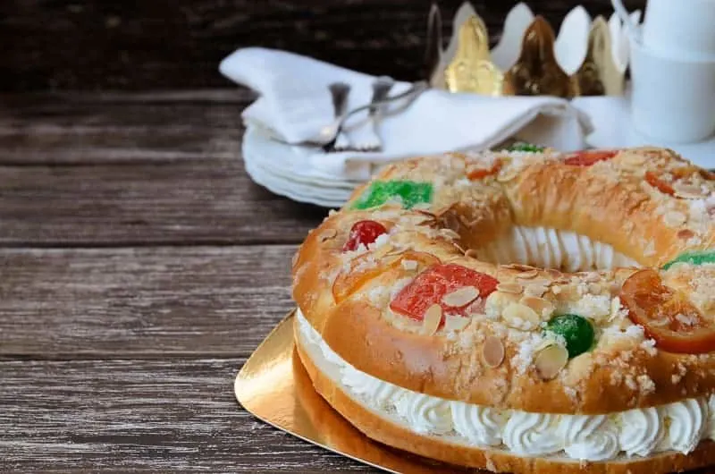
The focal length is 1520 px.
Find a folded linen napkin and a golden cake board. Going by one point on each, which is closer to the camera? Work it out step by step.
Folded linen napkin: at (401, 131), depth ≈ 114.7 cm
Golden cake board: at (307, 410), depth ≈ 85.4 cm
Comparison: 85.4 < 114.7
Closer: golden cake board
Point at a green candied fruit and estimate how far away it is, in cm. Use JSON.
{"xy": [394, 193], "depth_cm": 92.9}
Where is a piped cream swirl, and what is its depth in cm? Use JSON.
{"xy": [589, 436], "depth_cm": 76.5}
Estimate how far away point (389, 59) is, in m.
1.366
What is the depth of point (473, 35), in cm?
121.9
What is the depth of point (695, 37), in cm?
106.9
